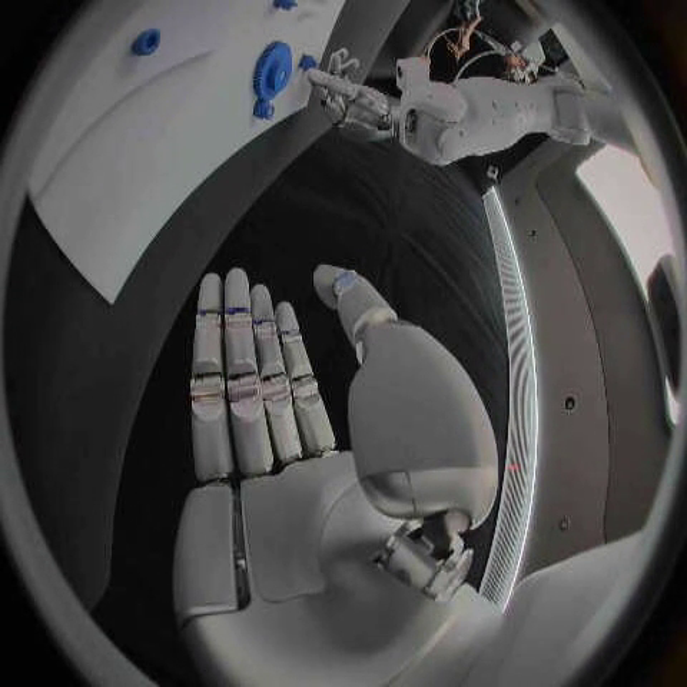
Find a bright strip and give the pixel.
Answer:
(508, 357)

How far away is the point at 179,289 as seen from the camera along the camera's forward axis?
8.29 inches

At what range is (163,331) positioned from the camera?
0.665 ft

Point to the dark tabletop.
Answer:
(415, 215)

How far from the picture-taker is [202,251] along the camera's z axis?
0.749 feet
